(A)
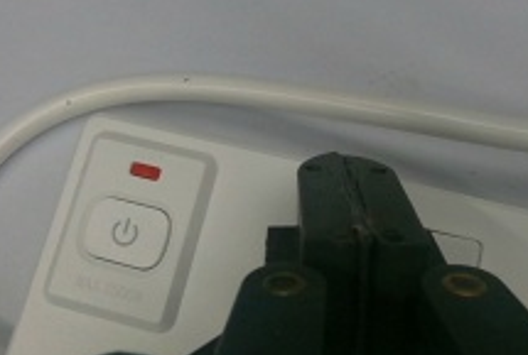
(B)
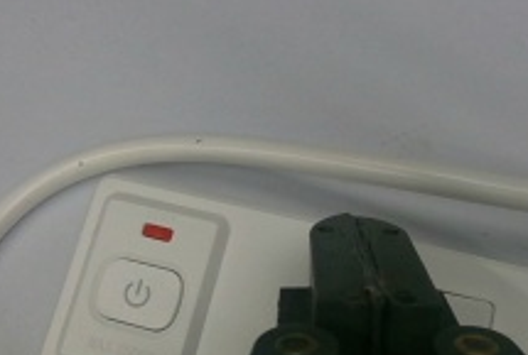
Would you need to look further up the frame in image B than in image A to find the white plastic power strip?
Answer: no
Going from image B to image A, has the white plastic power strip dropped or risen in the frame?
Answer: risen
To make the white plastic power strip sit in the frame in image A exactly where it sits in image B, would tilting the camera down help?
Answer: no
